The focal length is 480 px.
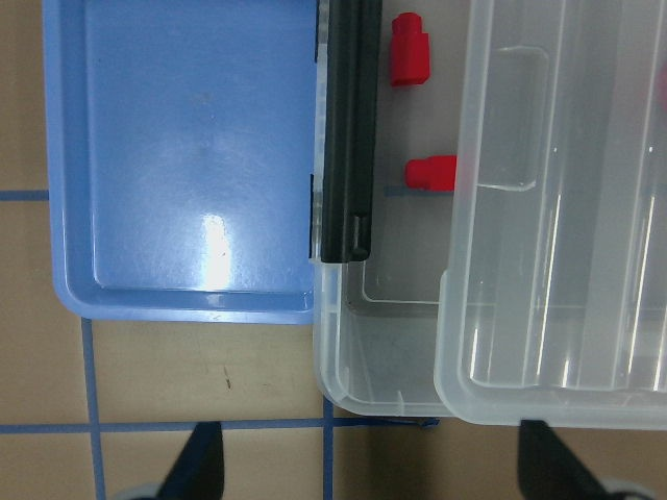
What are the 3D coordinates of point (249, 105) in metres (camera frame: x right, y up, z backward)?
(-0.082, 0.134, -0.450)

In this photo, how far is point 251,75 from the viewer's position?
1.463 feet

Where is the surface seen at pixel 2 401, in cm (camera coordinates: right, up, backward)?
(-33.7, -15.3, -48.1)

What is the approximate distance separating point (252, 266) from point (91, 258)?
15.4 cm

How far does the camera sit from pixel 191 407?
1.604 ft

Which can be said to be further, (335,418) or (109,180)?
(335,418)

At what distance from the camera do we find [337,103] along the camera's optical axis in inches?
11.28

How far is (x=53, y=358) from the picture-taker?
0.477 meters

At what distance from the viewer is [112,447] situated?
492 mm

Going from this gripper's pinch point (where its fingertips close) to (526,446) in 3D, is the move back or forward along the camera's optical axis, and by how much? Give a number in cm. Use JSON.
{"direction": "back", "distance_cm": 2.2}

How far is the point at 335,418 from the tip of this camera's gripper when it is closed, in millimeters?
355

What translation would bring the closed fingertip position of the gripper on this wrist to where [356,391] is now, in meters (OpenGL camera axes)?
(0.001, -0.036, -0.162)

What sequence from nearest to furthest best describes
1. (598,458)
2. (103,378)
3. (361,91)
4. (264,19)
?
1. (361,91)
2. (264,19)
3. (103,378)
4. (598,458)

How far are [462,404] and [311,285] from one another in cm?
20.4

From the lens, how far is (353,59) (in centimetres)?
28.5

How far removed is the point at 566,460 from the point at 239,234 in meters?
0.384

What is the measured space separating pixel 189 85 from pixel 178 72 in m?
0.015

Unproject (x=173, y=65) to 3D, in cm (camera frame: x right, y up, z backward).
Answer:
(-15.1, 17.0, -44.2)

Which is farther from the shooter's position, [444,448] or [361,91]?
[444,448]

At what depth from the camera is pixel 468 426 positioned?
503 millimetres

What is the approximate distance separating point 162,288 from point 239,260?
0.080m

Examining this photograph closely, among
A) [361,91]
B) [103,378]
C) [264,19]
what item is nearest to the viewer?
[361,91]

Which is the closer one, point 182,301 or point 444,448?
point 182,301

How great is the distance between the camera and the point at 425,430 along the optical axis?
502 millimetres

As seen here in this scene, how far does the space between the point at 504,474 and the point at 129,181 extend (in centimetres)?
48.5

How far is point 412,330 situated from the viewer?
44.8 cm

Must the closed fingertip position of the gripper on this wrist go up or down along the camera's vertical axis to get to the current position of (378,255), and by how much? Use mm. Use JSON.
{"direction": "up", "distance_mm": 52}
